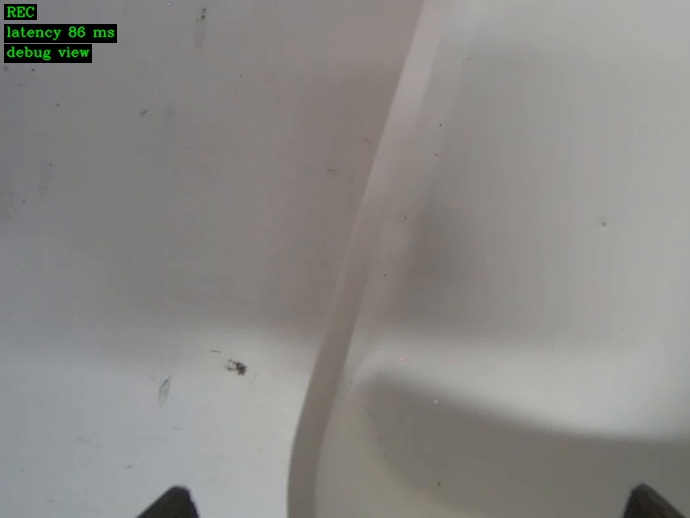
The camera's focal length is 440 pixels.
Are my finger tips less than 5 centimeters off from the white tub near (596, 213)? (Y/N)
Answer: N.
